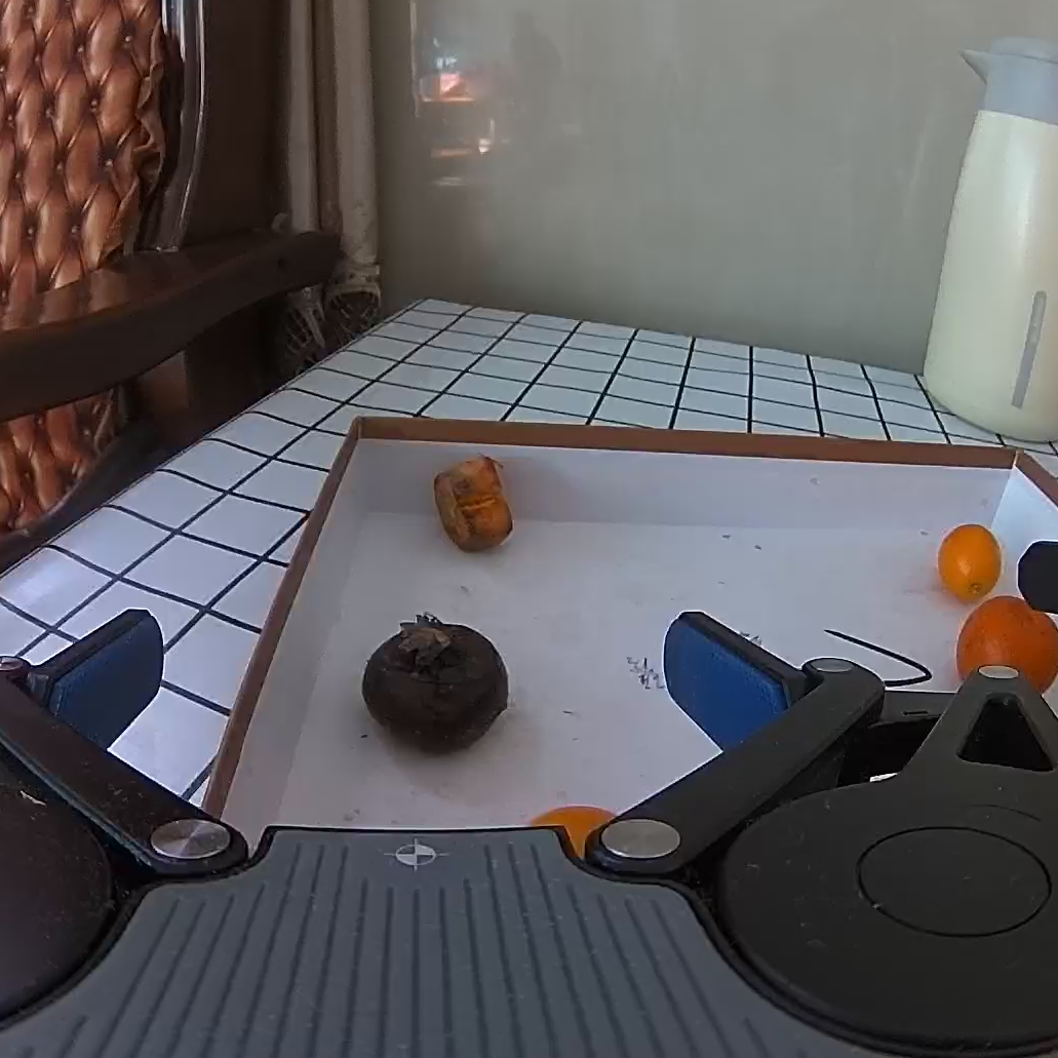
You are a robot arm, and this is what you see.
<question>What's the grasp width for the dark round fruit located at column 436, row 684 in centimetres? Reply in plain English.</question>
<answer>To grasp the dark round fruit located at column 436, row 684, the gripper must open about 3.9 cm.</answer>
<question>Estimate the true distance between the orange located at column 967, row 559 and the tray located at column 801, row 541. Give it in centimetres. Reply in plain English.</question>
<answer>The orange located at column 967, row 559 and the tray located at column 801, row 541 are 7.8 cm apart.</answer>
